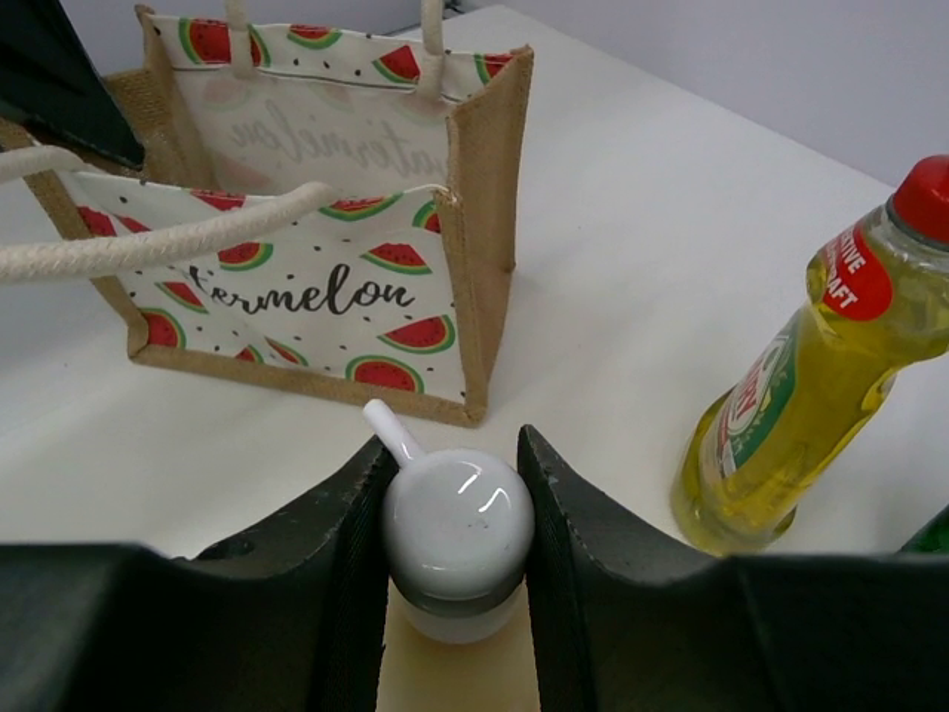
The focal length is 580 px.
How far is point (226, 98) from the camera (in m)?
0.35
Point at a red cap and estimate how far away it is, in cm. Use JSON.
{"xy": [921, 200], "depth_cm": 16.5}
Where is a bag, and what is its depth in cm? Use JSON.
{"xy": [307, 238], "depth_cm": 25.0}
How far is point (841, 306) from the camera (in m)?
0.19
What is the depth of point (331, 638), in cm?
7.2
